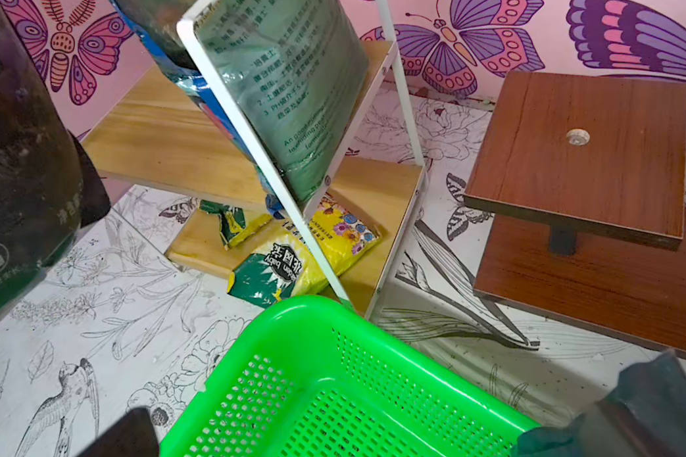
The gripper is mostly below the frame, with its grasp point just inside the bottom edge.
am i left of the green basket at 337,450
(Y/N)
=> N
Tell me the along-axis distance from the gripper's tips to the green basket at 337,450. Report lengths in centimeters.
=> About 20.3 cm along the axis.
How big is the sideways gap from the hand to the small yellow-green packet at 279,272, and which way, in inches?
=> 4.0 in to the left, approximately.
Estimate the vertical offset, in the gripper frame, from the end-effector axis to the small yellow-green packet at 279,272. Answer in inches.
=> You'd move 8.2 in down.
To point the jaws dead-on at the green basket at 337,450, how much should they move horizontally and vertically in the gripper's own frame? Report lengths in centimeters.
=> It's 3.5 cm to the left and 30.7 cm down.
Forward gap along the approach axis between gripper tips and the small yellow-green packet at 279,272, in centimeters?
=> 32.3 cm or so.
